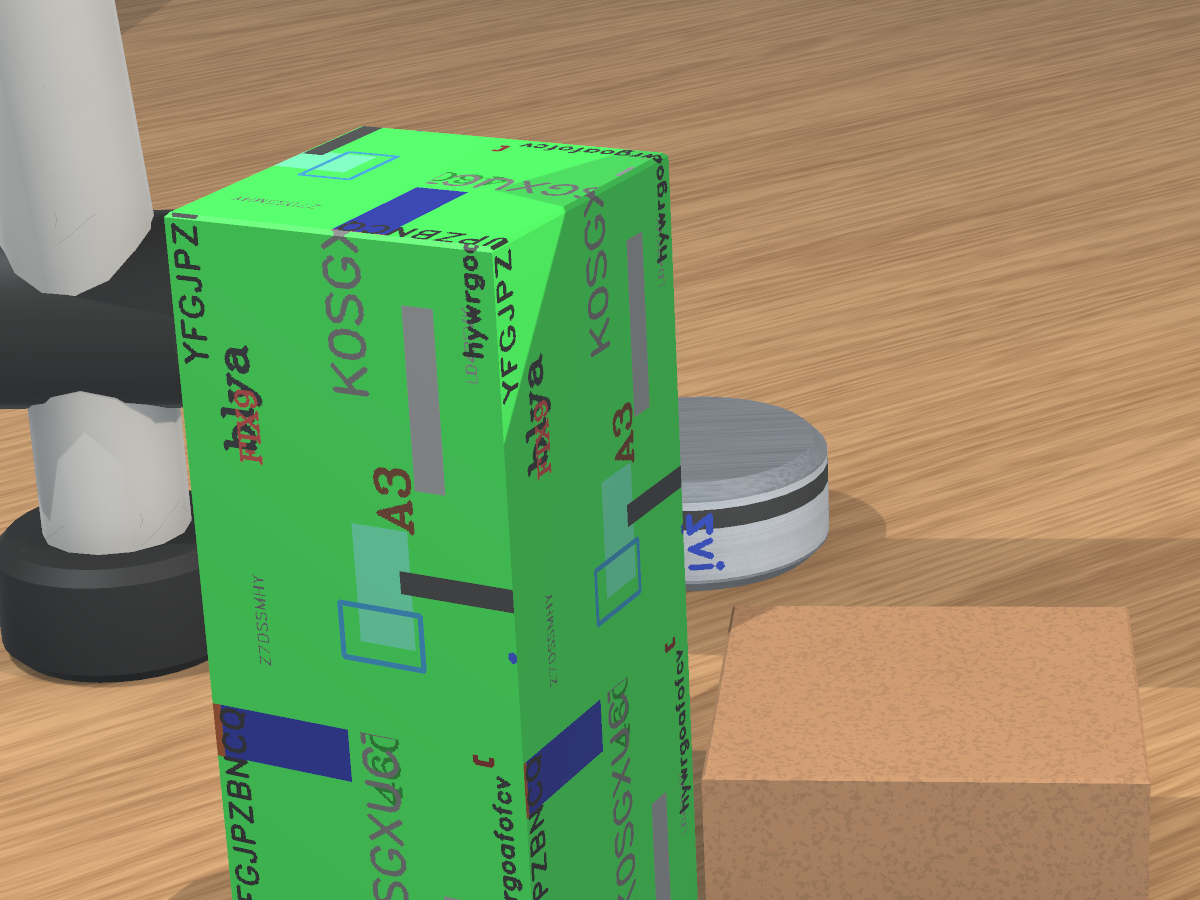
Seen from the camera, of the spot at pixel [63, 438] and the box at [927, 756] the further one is the spot at pixel [63, 438].
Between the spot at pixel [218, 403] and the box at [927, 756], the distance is 202mm.
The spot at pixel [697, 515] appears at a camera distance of 891mm.
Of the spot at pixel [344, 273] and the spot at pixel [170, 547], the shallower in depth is the spot at pixel [344, 273].
